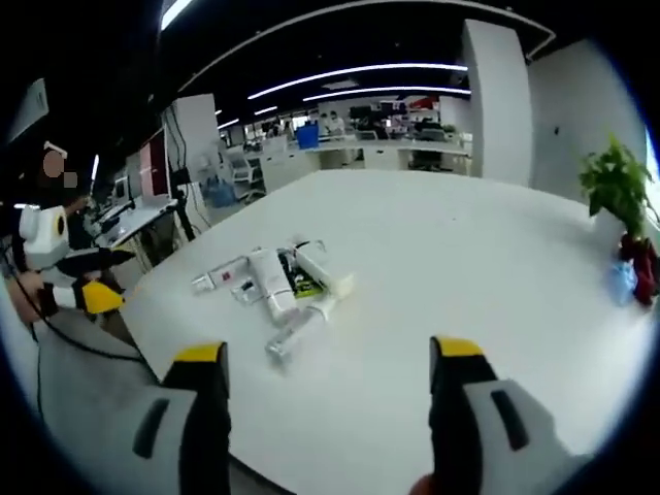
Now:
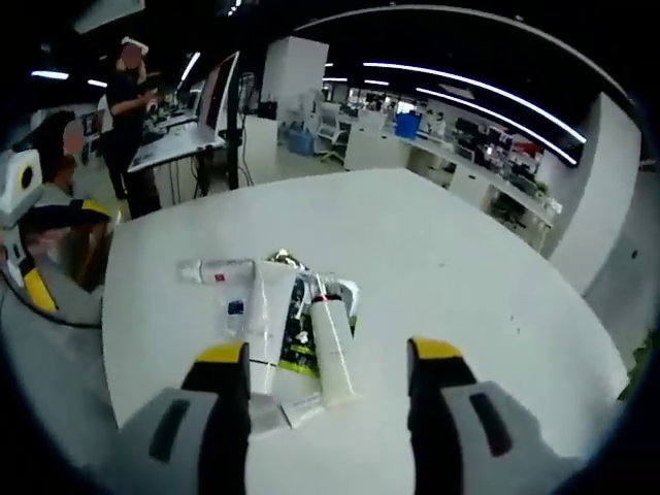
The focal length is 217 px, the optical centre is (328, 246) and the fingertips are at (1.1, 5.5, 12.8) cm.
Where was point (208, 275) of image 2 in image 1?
[217, 277]
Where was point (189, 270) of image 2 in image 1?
[201, 280]
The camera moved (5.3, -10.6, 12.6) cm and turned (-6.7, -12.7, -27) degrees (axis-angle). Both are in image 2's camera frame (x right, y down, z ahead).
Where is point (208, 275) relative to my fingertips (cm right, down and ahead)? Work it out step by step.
Same point in image 1: (217, 277)
Lens distortion: significant, but it mostly cancels in the depth
Without the rotation = (217, 277) rotated by (6.7, 12.7, 27) degrees = (274, 212)
Parallax in x = 274 - 208 = 66 px
Pixels from centre = 274 - 328 = -54 px
Depth = (focal length * move right - pixels from centre * move ahead) / parallax = (217 * 5.3 - (-54) * 12.6) / 66 = (1150.1 - (-680.4)) / 66 = 1830.5 / 66 = 27.7 cm
Right of the camera ~ -17.2 cm
Down from the camera ~ 4.3 cm
From the fingertips = (right, down, depth) - fingertips = (-17.2, 4.3, 27.7) - (1.1, 5.5, 12.8) = (-18.3, -1.2, 14.9) cm
Between the fingers? no
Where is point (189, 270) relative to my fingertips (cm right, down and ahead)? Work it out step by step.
Same point in image 1: (201, 280)
Lens distortion: significant, but it mostly cancels in the depth
Without the rotation = (201, 280) rotated by (6.7, 12.7, 27) degrees = (261, 208)
Parallax in x = 261 - 189 = 72 px
Pixels from centre = 261 - 328 = -67 px
Depth = (focal length * move right - pixels from centre * move ahead) / parallax = (217 * 5.3 - (-67) * 12.6) / 72 = (1150.1 - (-844.2)) / 72 = 1994.3 / 72 = 27.7 cm
Right of the camera ~ -21.0 cm
Down from the camera ~ 3.7 cm
From the fingertips = (right, down, depth) - fingertips = (-21.0, 3.7, 27.7) - (1.1, 5.5, 12.8) = (-22.1, -1.8, 14.9) cm
Between the fingers? no
